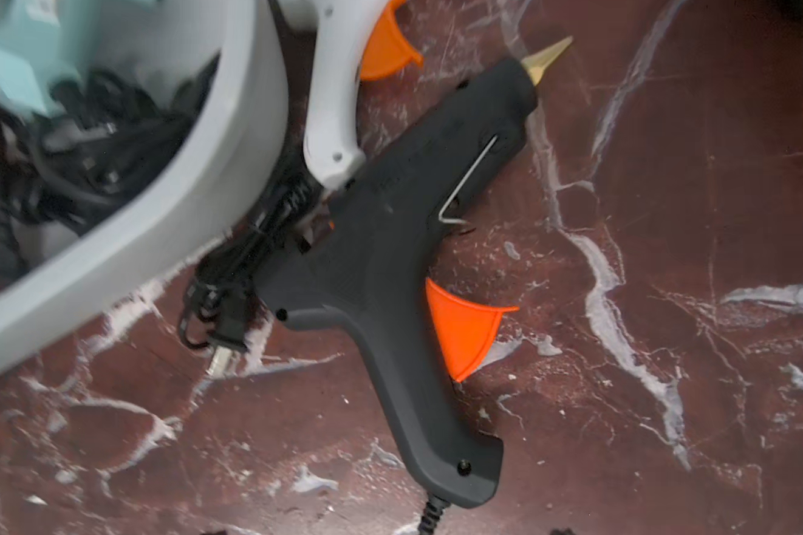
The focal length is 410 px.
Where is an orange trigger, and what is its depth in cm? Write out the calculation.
Location: (464, 322)
Edge pixels: (448, 371), (470, 302)
Span in pixels = √((470 - 448)² + (371 - 302)²) = 72 px
Actual span ≈ 3.1 cm
Depth = focal length × actual span / span in pixels = 410 × 3.1 / 72 = 17.7 cm
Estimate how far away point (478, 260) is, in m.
0.204
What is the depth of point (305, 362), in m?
0.222
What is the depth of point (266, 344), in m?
0.225
